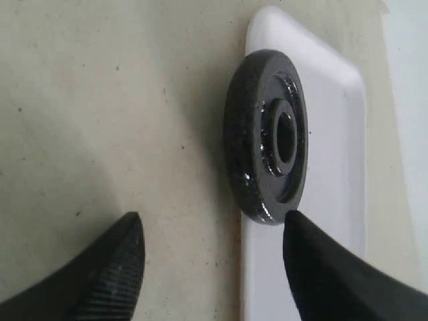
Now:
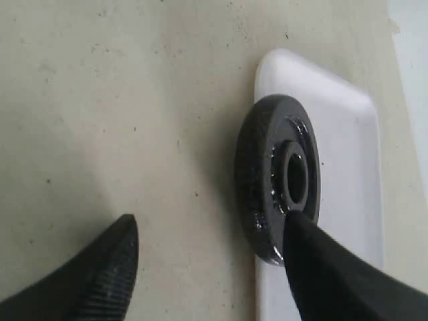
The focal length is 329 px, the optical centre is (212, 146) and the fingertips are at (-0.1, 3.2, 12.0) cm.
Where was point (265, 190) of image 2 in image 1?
[254, 141]
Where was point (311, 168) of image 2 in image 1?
[299, 131]
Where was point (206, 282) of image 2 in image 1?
[190, 237]
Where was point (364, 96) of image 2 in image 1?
[353, 69]
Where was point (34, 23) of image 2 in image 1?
out of view
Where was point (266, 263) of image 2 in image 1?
[253, 220]
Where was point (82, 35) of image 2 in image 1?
out of view
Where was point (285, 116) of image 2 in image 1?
[276, 73]
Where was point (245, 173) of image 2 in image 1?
[234, 125]
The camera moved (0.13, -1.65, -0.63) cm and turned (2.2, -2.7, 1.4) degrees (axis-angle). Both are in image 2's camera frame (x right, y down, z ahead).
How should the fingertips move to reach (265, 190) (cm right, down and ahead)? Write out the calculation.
In image 1: (254, 141)
Lens distortion: small
With the camera's turn undone = (254, 141) rotated by (-2.2, 2.7, -1.4) degrees = (270, 152)
Shift in y = 152 - 190 = -38 px
Pixels from centre = 152 - 146 = 6 px
Depth = (focal length * move down - pixels from centre * move ahead) / shift = (329 * (-1.65) - 6 * (-0.63)) / (-38) = (-542.85 - (-3.78)) / (-38) = -539.07 / (-38) = 14.2 cm
Right of the camera = (x - centre x) * depth / focal length = (265 - 212) * 14.2 / 329 = 2.3 cm
Down from the camera = (y - centre y) * depth / focal length = (190 - 146) * 14.2 / 329 = 1.9 cm
Offset = (right, down, depth) - fingertips = (2.3, 1.9, 14.2) - (-0.1, 3.2, 12.0) = (2.4, -1.3, 2.2) cm
Is that point where the fingertips would close? no
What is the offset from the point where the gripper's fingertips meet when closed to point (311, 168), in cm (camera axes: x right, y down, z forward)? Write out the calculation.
In image 1: (299, 131)
Lens distortion: small
With the camera's turn undone = (299, 131) rotated by (-2.2, 2.7, -1.4) degrees = (315, 141)
Shift in y = 141 - 168 = -27 px
Pixels from centre = 141 - 146 = -5 px
Depth = (focal length * move down - pixels from centre * move ahead) / shift = (329 * (-1.65) - (-5) * (-0.63)) / (-27) = (-542.85 - 3.15) / (-27) = -546 / (-27) = 20.2 cm
Right of the camera = (x - centre x) * depth / focal length = (311 - 212) * 20.2 / 329 = 6.1 cm
Down from the camera = (y - centre y) * depth / focal length = (168 - 146) * 20.2 / 329 = 1.4 cm
Offset = (right, down, depth) - fingertips = (6.1, 1.4, 20.2) - (-0.1, 3.2, 12.0) = (6.2, -1.8, 8.2) cm
Is that point where the fingertips would close? no
